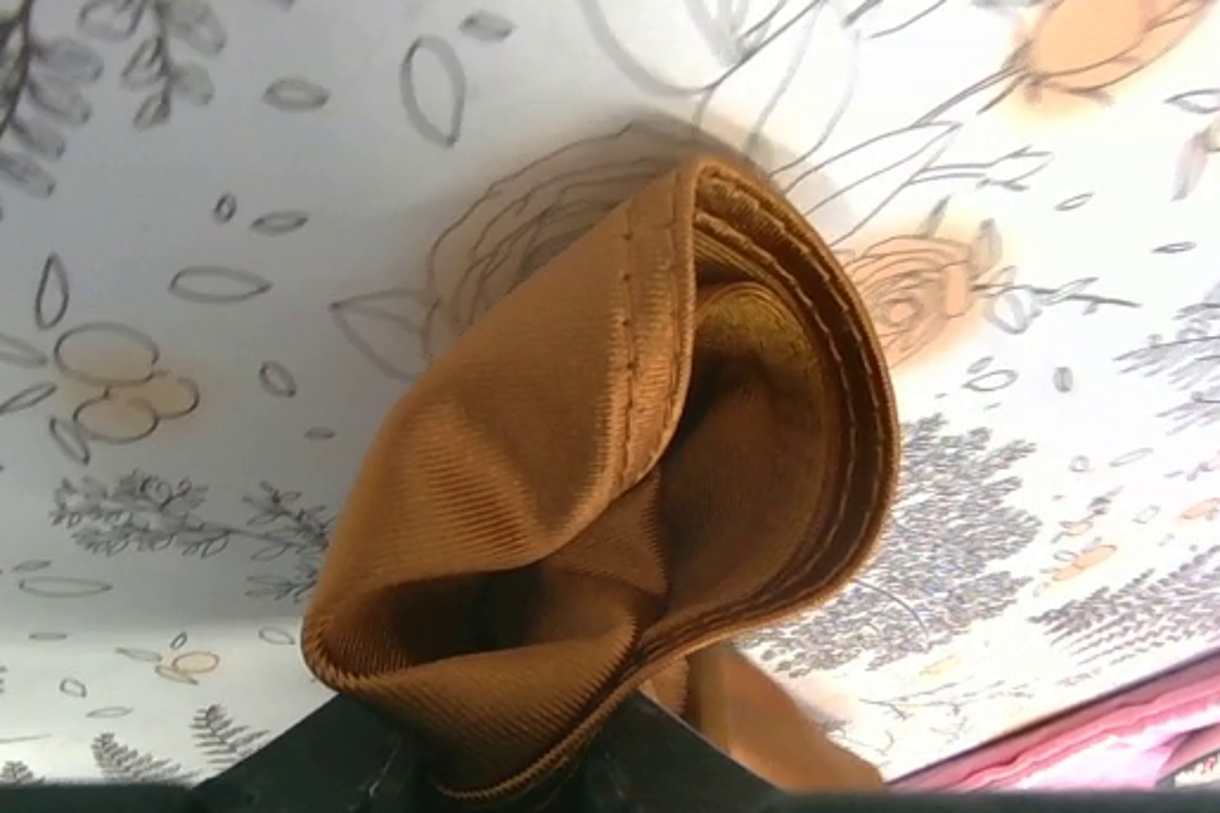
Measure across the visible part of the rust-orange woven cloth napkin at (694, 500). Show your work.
True span ≈ 6.6 cm
Edges: (395, 720), (883, 363)
Apparent span = sqrt((883 - 395)^2 + (720 - 363)^2) = 605 px
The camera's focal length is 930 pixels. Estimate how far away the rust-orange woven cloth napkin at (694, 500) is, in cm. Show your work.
Depth = focal length * true span / apparent span = 930 * 6.6 / 605 = 10.1 cm
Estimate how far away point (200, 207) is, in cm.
8.1
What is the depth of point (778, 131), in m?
0.090
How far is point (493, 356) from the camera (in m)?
0.095
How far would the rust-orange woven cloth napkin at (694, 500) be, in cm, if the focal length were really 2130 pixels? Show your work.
Depth = focal length * true span / apparent span = 2130 * 6.6 / 605 = 23.2 cm
